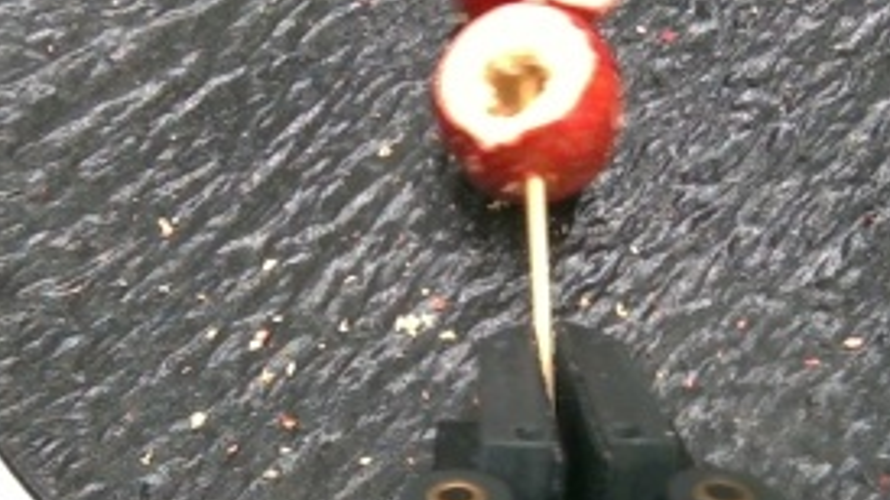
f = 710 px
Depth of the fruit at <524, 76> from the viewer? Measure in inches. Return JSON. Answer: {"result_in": 3.9}
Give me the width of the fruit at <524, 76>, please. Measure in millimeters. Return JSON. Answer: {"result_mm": 26}
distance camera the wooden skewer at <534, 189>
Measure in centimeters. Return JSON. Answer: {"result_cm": 10.1}
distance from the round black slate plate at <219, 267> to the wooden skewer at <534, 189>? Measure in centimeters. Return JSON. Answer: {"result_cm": 5.7}
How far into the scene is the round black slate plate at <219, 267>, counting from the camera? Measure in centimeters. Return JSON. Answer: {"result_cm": 12.1}
